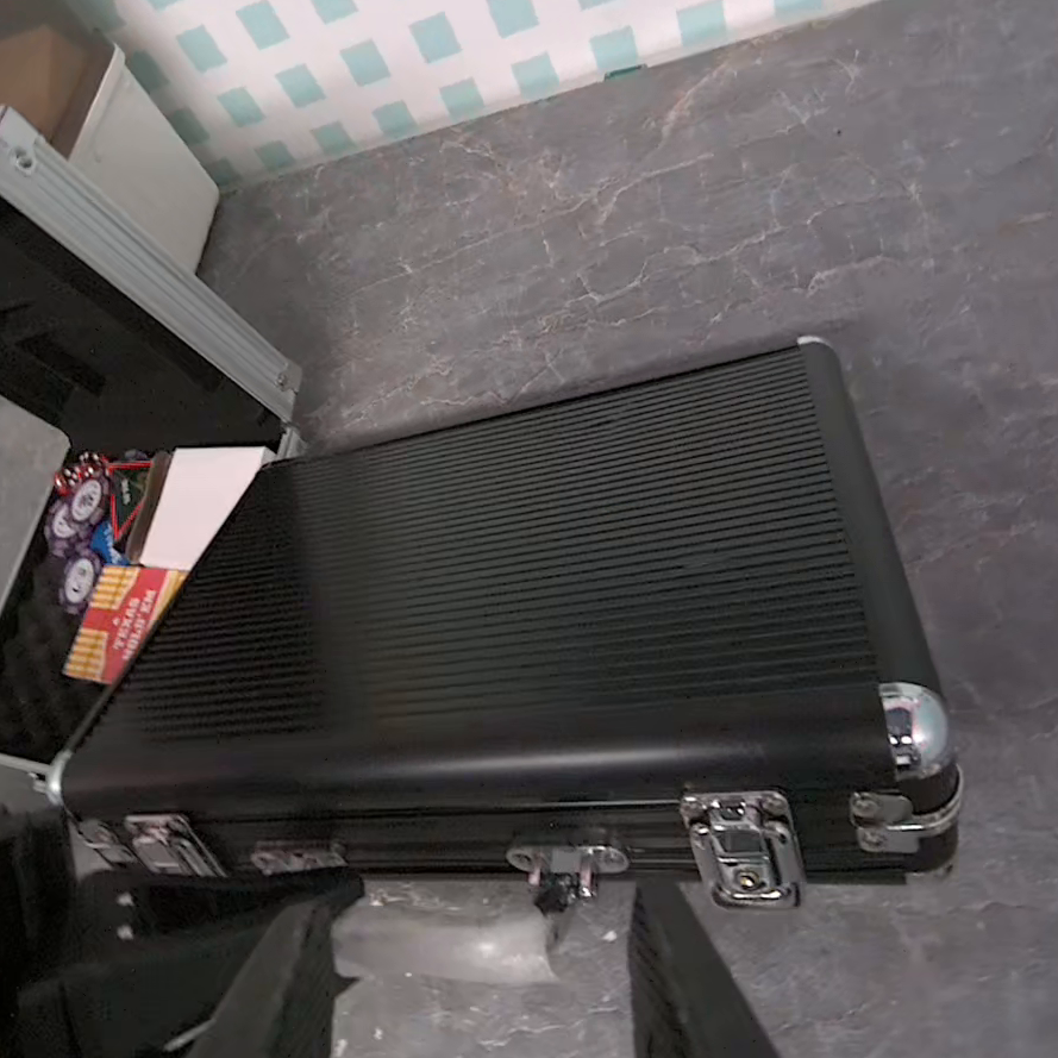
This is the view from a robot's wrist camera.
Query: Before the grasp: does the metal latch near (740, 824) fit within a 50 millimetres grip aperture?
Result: Yep.
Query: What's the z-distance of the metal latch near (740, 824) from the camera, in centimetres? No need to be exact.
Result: 19 centimetres.
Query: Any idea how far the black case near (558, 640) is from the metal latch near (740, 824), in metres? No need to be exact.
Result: 0.07 metres.
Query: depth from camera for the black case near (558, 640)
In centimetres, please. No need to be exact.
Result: 23 centimetres.
